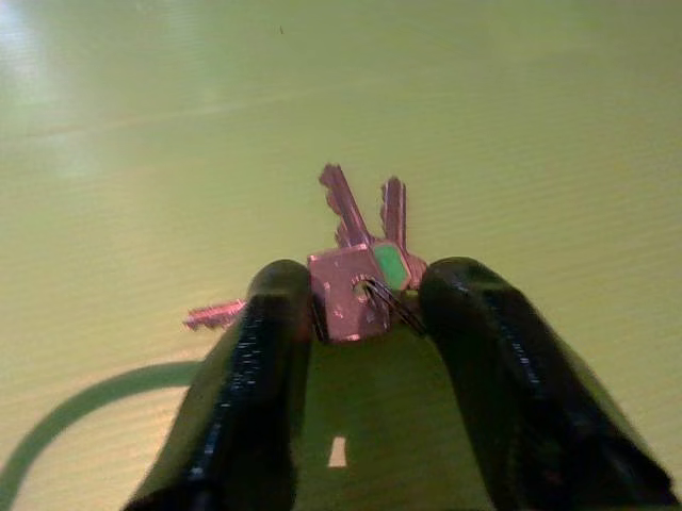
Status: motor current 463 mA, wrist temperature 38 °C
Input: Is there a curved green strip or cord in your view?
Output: Yes, a curved green strip comes in from the lower left.
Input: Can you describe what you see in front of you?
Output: I see a small bunch of pinkish metallic keys on a yellow-green surface. My two dark gripper fingers reach in from the bottom of the view, one on either side of the bunch. A curved green strip runs in from the lower left.
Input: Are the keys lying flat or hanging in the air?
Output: Lying on the surface
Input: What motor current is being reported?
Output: 463 mA
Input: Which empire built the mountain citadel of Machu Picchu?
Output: The Inca Empire built Machu Picchu.
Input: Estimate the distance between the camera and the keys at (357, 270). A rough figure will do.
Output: 11 cm
